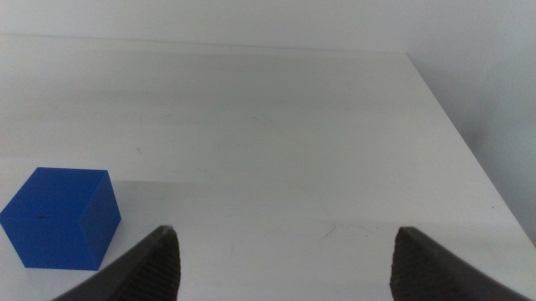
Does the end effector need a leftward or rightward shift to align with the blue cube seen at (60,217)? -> left
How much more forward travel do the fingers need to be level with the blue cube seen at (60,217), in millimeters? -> 109 mm
